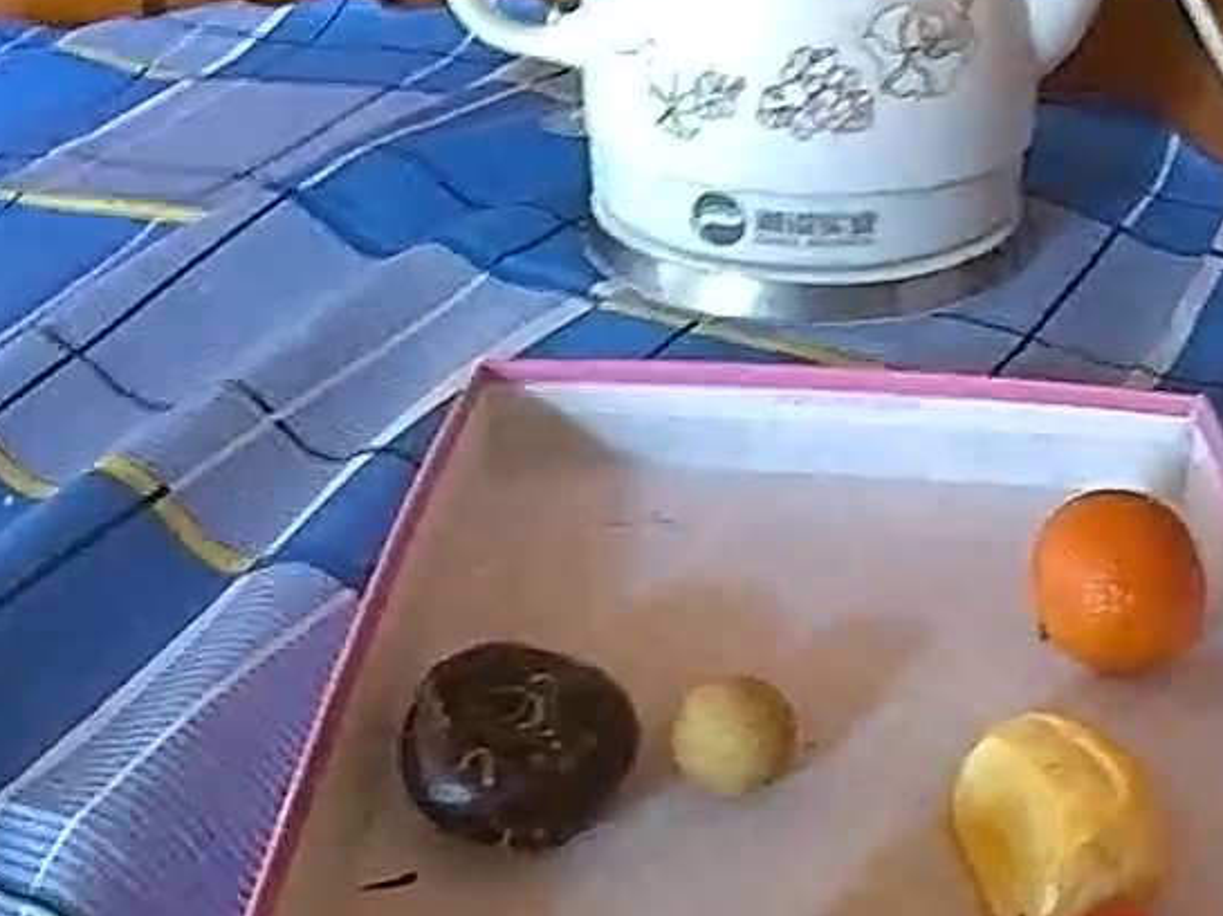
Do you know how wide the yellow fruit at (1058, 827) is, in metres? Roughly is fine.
About 0.04 m.
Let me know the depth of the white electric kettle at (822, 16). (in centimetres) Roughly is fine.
Around 37 cm.
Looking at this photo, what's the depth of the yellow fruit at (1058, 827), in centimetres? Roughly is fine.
The yellow fruit at (1058, 827) sits about 24 cm away.
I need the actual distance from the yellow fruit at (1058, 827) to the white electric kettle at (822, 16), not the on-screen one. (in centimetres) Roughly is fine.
About 25 cm.
